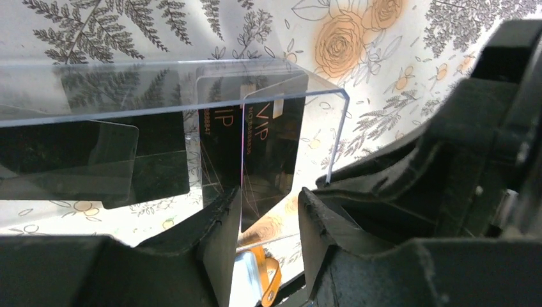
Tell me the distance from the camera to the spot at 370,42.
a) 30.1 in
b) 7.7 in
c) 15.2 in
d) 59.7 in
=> b
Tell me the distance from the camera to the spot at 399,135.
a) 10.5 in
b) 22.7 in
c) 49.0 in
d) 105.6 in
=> a
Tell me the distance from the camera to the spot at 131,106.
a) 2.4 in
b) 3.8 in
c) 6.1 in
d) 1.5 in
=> b
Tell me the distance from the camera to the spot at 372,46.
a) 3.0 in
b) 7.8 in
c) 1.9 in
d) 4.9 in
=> b
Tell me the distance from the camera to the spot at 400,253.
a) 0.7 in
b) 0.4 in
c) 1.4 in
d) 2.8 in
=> c
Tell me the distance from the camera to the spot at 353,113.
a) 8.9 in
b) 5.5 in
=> a
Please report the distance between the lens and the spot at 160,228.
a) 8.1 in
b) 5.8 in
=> a
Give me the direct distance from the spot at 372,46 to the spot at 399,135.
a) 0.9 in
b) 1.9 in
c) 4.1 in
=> c
